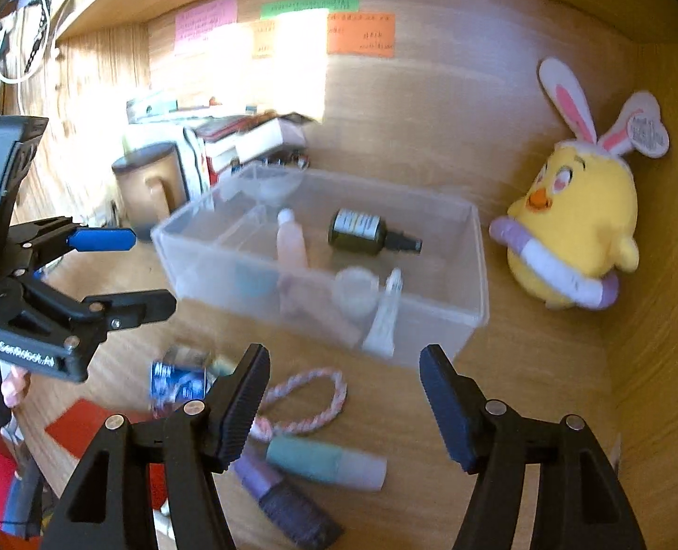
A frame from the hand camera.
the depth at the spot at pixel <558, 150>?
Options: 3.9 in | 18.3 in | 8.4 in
8.4 in
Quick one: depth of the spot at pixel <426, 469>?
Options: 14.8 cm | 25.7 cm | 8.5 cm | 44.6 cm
14.8 cm
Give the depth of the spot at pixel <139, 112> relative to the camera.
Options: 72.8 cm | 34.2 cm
34.2 cm
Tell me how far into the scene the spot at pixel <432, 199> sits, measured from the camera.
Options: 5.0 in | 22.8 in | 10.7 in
10.7 in
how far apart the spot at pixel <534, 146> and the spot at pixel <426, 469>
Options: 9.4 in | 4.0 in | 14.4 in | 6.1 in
14.4 in
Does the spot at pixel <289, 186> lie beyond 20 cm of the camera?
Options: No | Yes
Yes
